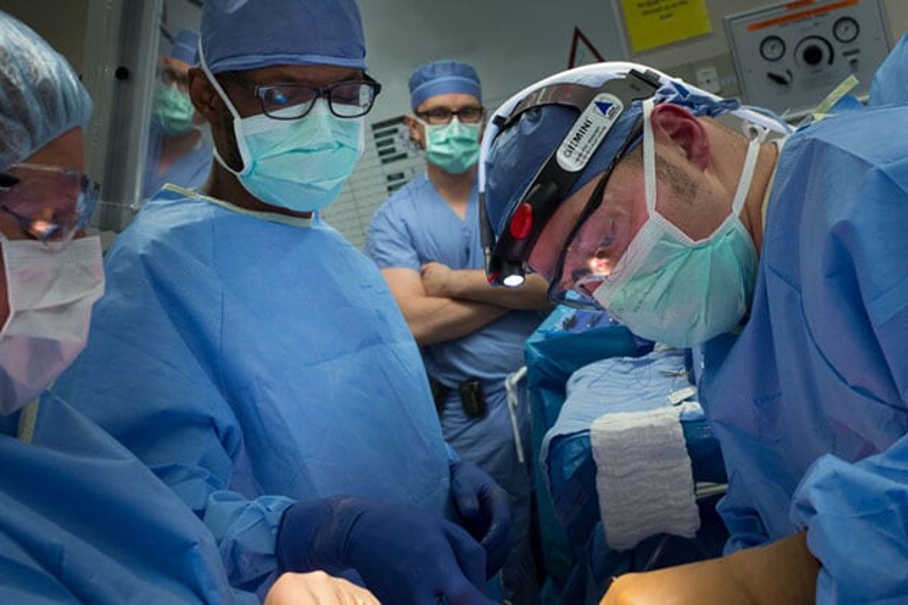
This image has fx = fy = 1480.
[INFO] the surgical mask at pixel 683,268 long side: 0.2 m
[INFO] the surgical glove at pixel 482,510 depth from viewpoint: 1.5 m
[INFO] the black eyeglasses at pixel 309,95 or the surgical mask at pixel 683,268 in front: The surgical mask
